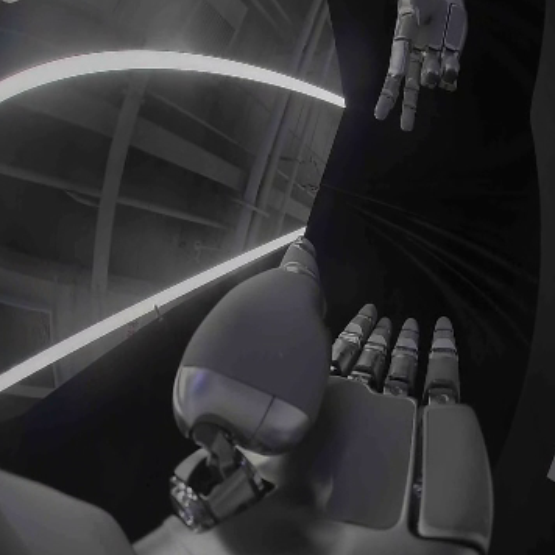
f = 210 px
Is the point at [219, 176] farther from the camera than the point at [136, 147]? Yes.
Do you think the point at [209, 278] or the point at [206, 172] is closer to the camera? point at [209, 278]
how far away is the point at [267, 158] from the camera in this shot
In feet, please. 6.9
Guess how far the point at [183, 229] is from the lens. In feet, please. 7.2
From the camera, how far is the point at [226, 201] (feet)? 7.5
